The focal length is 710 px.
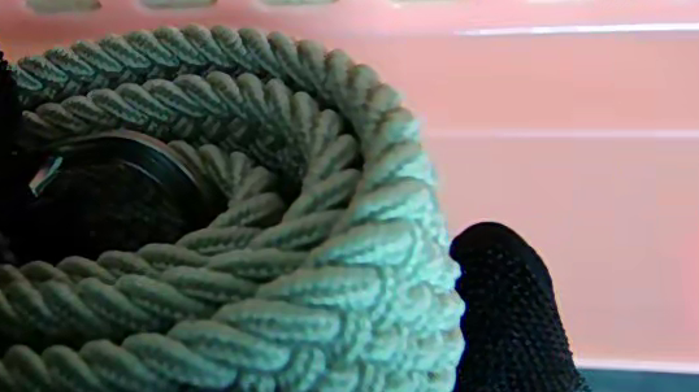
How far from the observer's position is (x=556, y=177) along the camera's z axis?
0.178m

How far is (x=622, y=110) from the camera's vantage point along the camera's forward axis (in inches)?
7.27

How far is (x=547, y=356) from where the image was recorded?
110 millimetres

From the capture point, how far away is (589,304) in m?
0.167

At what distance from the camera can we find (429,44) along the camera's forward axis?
0.188 m

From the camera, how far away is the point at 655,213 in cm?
17.6

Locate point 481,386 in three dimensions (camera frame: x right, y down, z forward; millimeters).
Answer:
(17, 26, 109)

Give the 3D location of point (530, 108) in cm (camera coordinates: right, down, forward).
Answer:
(4.0, -2.1, 18.4)

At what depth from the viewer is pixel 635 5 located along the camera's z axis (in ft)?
0.602

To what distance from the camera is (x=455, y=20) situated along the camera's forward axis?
0.183 metres

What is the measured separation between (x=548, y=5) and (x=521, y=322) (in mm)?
95

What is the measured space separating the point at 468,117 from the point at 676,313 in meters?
0.057

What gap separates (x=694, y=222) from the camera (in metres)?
0.176

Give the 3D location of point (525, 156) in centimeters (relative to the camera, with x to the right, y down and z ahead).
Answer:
(3.8, -0.9, 18.0)
